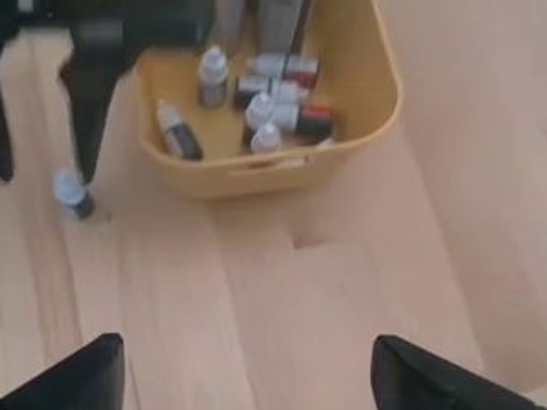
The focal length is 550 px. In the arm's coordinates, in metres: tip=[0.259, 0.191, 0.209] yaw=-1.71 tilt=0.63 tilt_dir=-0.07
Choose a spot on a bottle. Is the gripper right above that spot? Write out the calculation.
Bottle: pixel (214, 61)
Going straight down, the gripper lands at: (245, 399)
Offset right in the picture ~ -0.016 m
Offset up in the picture ~ 0.206 m
Picture right, in the arm's axes = (cos(yaw), sin(yaw)) = (cos(-1.71), sin(-1.71)) = (-0.139, -0.990)
Picture up, in the arm's axes = (-sin(yaw), cos(yaw)) = (0.990, -0.139)
Move = offset right * picture right + offset up * picture up = -0.016 * (-0.139, -0.990) + 0.206 * (0.990, -0.139) = (0.206, -0.013) m
Goal = tip + move = (0.259, 0.191) + (0.206, -0.013) = (0.465, 0.178) m
Distance to move = sqrt(0.206**2 + (-0.013)**2) = 0.206 m
Lined up (within 0.02 m)? 0.206 >= 0.02, so no
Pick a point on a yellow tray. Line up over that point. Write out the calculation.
Yellow tray: pixel (355, 88)
Going straight down, the gripper lands at: (245, 399)
Offset right in the picture ~ 0.070 m
Offset up in the picture ~ 0.184 m
Picture right, in the arm's axes = (cos(yaw), sin(yaw)) = (cos(-1.71), sin(-1.71)) = (-0.139, -0.990)
Picture up, in the arm's axes = (-sin(yaw), cos(yaw)) = (0.990, -0.139)
Move = offset right * picture right + offset up * picture up = 0.070 * (-0.139, -0.990) + 0.184 * (0.990, -0.139) = (0.172, -0.095) m
Goal = tip + move = (0.259, 0.191) + (0.172, -0.095) = (0.431, 0.096) m
Distance to move = sqrt(0.172**2 + (-0.095)**2) = 0.196 m
Lined up to begin with (within 0.02 m)? 0.196 >= 0.02, so no
